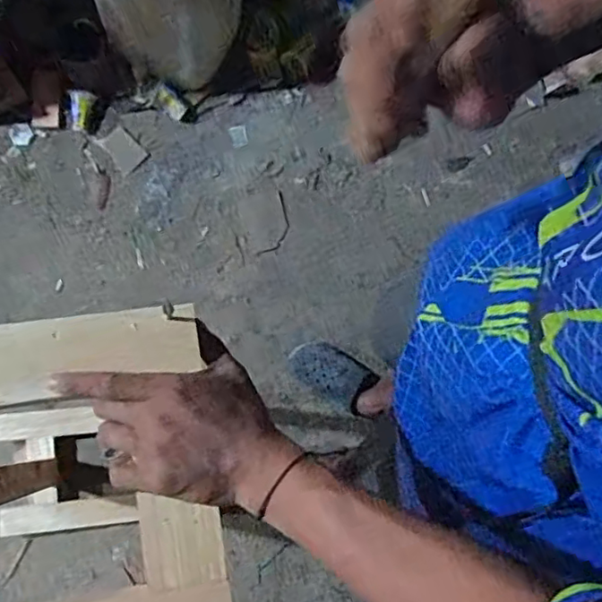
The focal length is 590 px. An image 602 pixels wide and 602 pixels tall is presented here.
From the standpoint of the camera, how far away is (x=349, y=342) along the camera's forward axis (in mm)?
1447

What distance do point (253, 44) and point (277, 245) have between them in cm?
52.0

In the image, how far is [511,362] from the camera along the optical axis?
1.305 feet

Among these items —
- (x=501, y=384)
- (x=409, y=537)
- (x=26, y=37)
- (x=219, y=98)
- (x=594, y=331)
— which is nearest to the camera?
(x=594, y=331)

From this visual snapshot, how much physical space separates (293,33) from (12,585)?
4.995ft

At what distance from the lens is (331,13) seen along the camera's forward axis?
162.7 cm

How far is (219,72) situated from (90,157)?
1.293 ft

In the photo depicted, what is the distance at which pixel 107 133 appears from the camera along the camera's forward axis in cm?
149.4

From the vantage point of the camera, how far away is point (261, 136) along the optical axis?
1.579 m

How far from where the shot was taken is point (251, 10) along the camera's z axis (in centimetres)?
155.9

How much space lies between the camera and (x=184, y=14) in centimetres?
133.0

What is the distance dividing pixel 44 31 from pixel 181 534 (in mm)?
1351

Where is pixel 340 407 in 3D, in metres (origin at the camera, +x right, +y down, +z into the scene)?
(0.092, 0.258, 1.395)

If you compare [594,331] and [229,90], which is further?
[229,90]

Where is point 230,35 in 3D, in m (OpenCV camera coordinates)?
(-0.175, -0.632, 1.474)

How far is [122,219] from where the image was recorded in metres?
1.470

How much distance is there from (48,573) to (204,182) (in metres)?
1.014

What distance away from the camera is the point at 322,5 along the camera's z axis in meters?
1.617

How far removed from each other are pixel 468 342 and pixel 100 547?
1.193 metres

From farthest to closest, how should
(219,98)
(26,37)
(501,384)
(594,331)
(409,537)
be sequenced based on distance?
1. (219,98)
2. (26,37)
3. (501,384)
4. (409,537)
5. (594,331)

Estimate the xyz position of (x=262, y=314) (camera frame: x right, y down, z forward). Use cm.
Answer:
(-9.9, 3.9, 147.1)

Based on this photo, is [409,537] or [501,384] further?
[501,384]

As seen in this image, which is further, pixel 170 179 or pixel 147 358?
pixel 170 179
